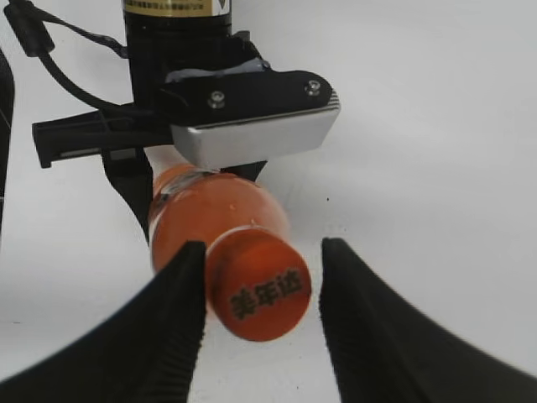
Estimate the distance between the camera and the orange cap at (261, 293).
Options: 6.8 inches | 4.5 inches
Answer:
4.5 inches
